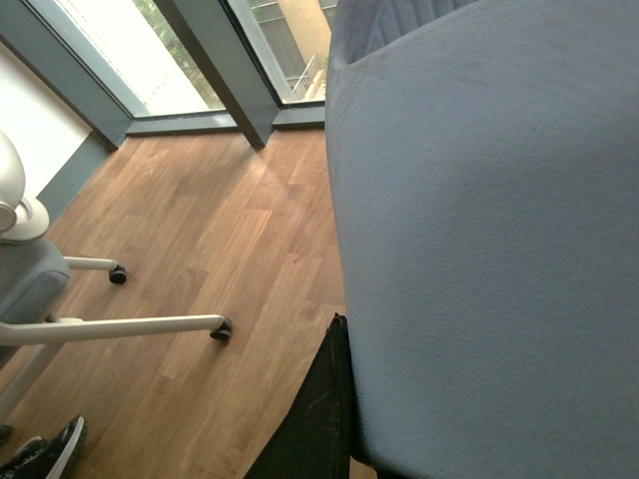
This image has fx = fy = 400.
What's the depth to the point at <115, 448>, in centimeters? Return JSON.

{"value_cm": 89.2}

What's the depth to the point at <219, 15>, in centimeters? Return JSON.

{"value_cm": 111.5}

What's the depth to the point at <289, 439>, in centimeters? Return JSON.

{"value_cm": 6.1}

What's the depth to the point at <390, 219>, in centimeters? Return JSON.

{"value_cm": 7.0}

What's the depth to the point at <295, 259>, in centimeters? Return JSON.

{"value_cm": 99.9}

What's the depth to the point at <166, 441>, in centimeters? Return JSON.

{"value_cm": 85.4}

